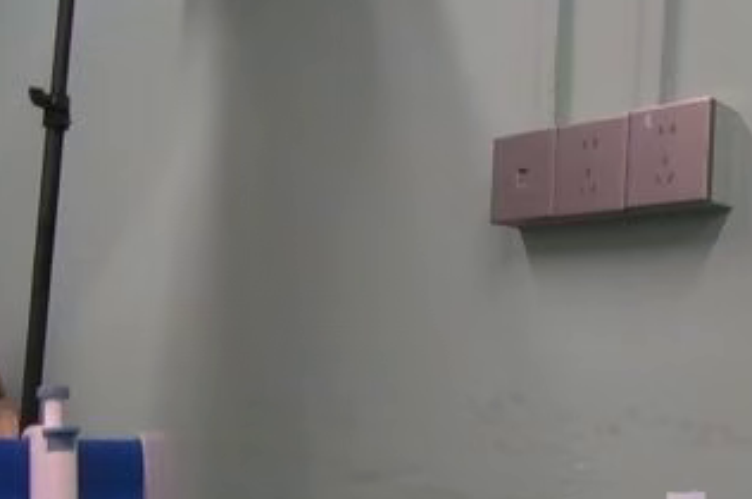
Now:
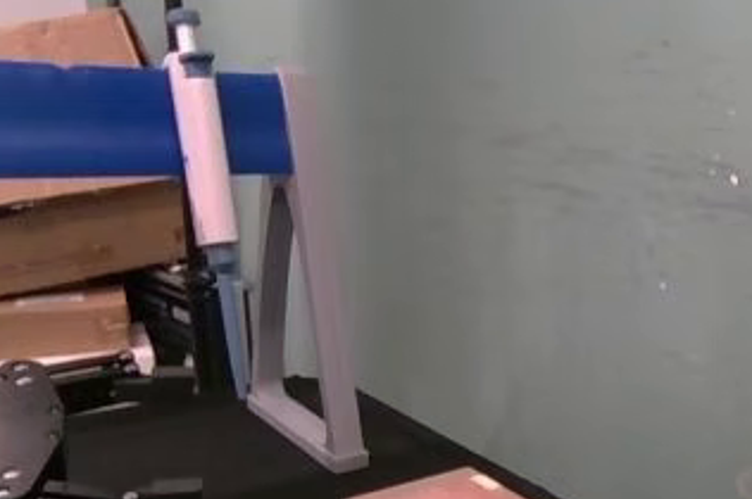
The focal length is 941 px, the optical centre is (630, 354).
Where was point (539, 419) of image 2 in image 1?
out of view
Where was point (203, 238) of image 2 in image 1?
out of view
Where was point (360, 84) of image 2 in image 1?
[218, 410]
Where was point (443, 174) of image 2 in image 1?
out of view
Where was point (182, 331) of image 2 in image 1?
out of view
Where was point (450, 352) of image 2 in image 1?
out of view
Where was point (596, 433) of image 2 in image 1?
out of view
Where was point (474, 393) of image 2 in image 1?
out of view
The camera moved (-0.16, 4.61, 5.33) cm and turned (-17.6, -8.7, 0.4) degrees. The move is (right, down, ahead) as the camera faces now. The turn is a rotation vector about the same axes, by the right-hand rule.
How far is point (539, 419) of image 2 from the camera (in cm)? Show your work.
Match in image 1: out of view, so can't triangulate
Estimated depth ≈ 113.0 cm
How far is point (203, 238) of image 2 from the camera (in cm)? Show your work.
Match in image 1: out of view, so can't triangulate
Estimated depth ≈ 58.6 cm
